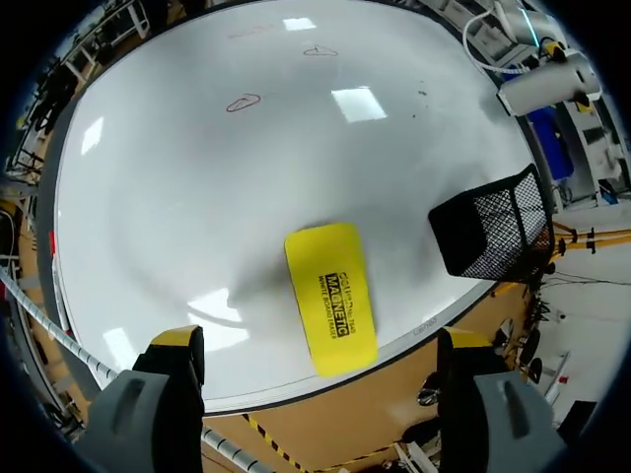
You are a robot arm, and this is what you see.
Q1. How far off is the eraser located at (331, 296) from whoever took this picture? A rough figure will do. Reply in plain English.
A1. It's about 13 cm away.

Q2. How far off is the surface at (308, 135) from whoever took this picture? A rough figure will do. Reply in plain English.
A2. It's about 17 cm away.

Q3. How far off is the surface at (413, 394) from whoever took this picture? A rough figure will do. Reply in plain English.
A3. It's about 100 cm away.

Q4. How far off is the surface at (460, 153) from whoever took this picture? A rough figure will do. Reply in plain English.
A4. It's about 19 cm away.

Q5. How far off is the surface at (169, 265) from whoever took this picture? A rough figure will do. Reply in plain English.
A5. It's about 14 cm away.

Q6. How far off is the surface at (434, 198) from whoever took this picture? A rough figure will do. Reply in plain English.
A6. It's about 18 cm away.

